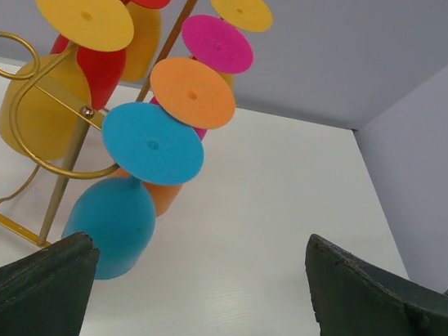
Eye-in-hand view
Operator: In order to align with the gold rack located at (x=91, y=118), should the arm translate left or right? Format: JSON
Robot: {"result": "left"}
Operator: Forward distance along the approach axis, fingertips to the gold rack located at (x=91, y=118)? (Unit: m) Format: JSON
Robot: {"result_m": 0.114}
